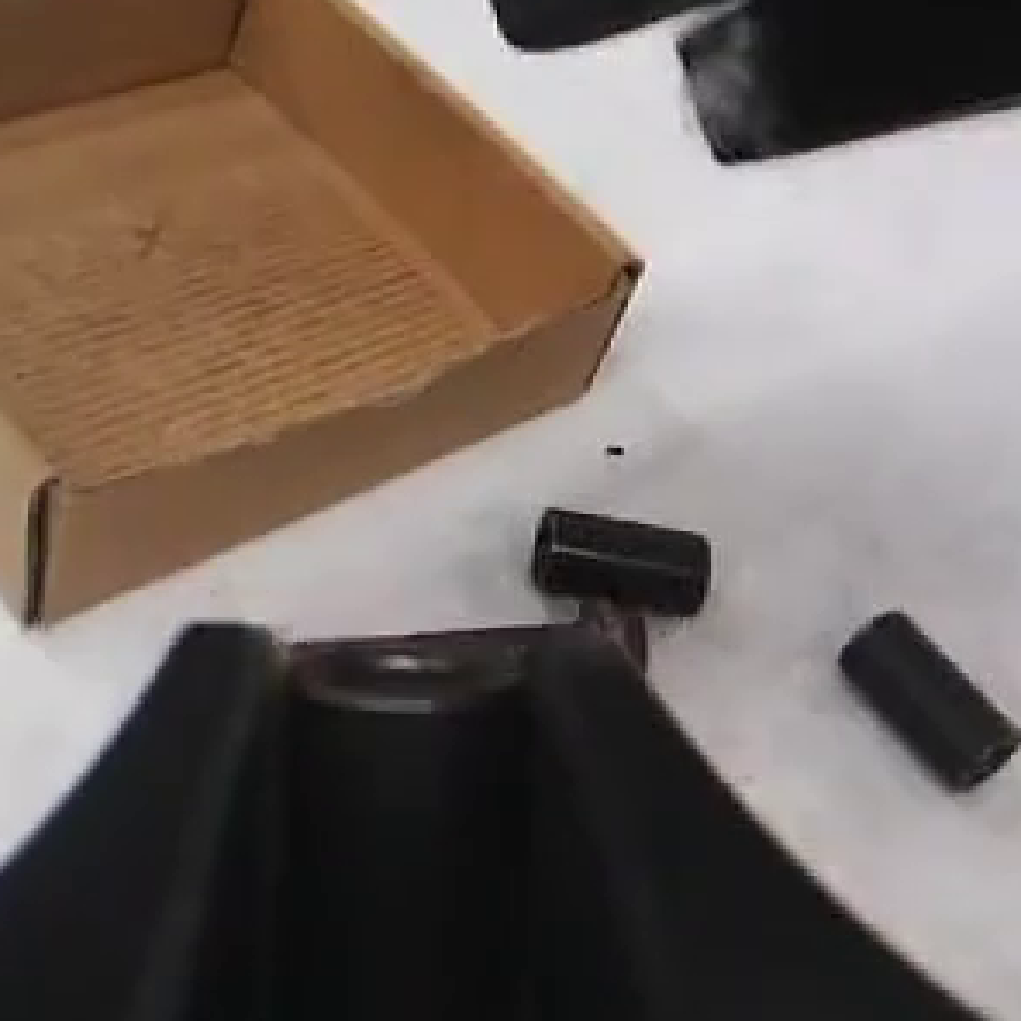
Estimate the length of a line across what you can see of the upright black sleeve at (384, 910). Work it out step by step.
True size ≈ 1.5 cm
Edges: (277, 903), (525, 921)
Size in pixels = √((525 − 277)² + (921 − 903)²) = 249 px
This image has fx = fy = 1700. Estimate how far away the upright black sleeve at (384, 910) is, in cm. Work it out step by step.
Depth = focal length × true size / size in pixels = 1700 × 1.5 / 249 = 10.2 cm
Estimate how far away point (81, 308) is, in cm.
41.8
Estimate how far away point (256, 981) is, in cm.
10.4
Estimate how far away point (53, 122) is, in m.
0.471
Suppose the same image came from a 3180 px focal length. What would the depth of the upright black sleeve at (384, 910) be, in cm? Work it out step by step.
Depth = focal length × true size / size in pixels = 3180 × 1.5 / 249 = 19.2 cm
